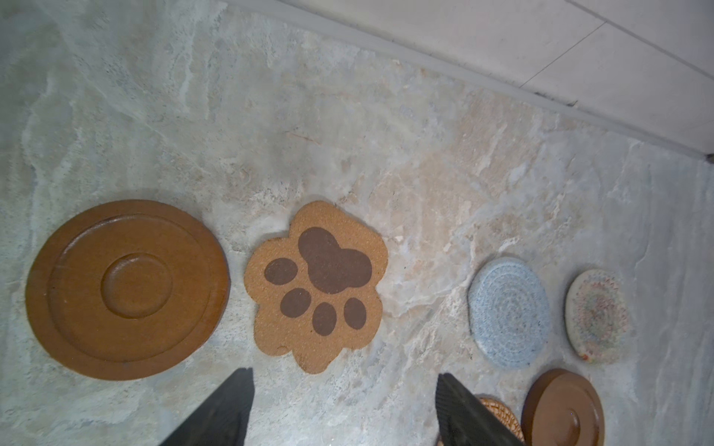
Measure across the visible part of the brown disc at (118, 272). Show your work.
Real size ≈ 10.8 cm
Edges: (87, 210), (166, 368)
Apparent size = √((166 - 87)² + (368 - 210)²) = 177 px
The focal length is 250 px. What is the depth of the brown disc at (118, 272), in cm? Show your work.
Depth = focal length × real size / apparent size = 250 × 10.8 / 177 = 15.3 cm
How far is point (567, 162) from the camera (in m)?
0.317
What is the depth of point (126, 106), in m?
0.178
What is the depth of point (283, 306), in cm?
19.3
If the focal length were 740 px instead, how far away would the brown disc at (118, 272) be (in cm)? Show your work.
Depth = focal length × real size / apparent size = 740 × 10.8 / 177 = 45.2 cm
